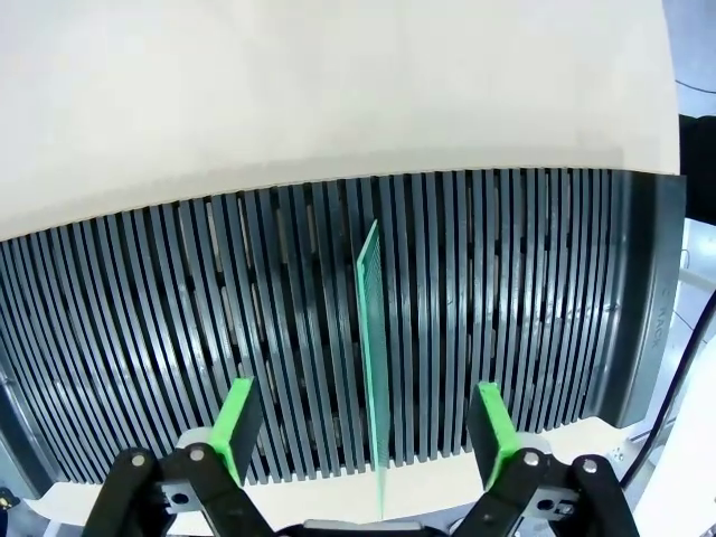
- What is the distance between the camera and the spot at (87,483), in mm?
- 235 mm
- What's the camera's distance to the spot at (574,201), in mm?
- 202 mm
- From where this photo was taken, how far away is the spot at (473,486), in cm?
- 28.0 cm
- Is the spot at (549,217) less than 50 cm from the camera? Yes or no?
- yes
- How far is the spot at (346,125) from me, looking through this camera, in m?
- 0.195 m
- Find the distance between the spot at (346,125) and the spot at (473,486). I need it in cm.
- 27.5 cm
